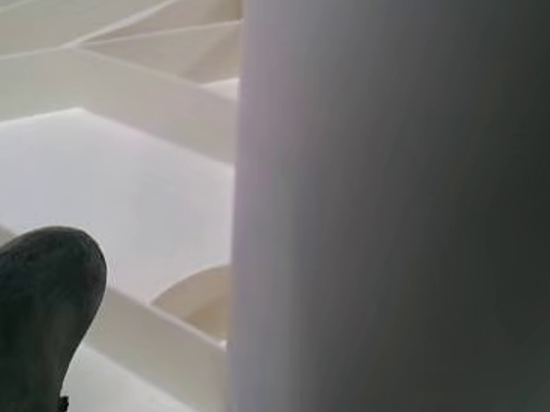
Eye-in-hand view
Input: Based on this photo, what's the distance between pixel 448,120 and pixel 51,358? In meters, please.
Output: 0.06
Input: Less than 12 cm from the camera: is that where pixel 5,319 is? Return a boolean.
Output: True
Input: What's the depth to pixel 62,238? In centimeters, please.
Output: 9
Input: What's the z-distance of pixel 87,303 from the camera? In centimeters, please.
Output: 9
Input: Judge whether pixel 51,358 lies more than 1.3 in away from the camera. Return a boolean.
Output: True
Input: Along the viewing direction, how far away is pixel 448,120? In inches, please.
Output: 2
